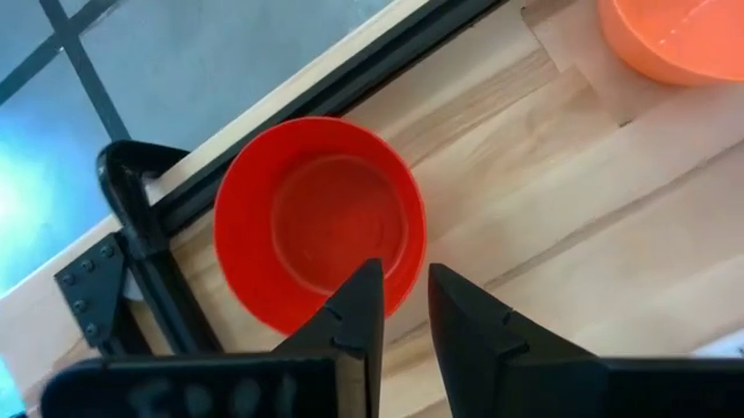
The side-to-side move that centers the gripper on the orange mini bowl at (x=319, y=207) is 47 millimetres left.
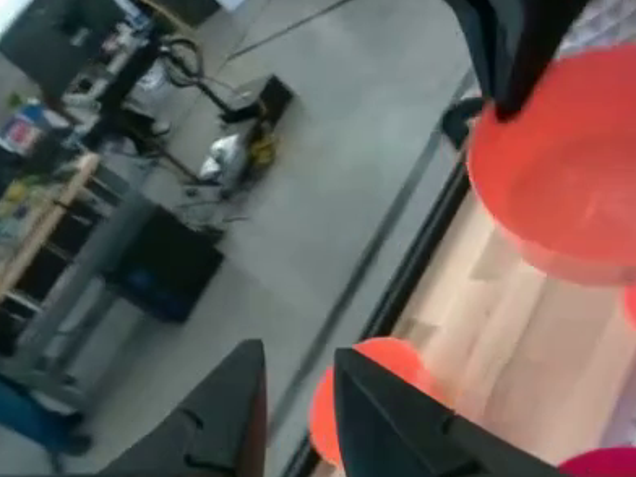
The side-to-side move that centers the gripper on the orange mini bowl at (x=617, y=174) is 167 millimetres right.
